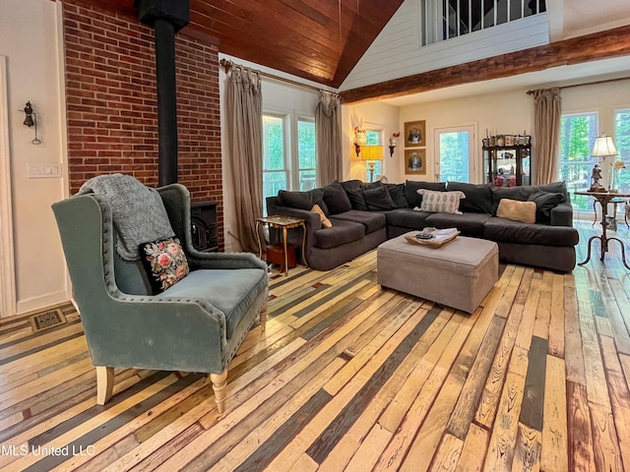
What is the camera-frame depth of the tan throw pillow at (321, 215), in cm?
391.0
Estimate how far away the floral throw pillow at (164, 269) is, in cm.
190.6
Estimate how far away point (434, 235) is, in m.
2.99
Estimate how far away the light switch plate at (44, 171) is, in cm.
270.6
